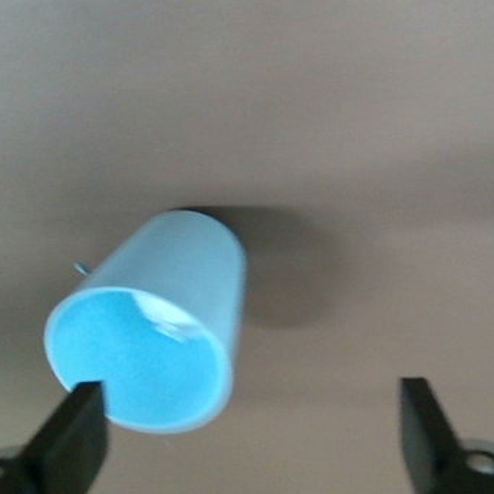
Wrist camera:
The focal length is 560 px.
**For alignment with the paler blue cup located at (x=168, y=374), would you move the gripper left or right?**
left

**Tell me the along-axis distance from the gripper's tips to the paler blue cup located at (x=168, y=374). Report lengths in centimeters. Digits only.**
7.4

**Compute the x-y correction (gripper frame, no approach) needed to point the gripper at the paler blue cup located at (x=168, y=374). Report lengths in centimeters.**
left: 4.2, then down: 2.9

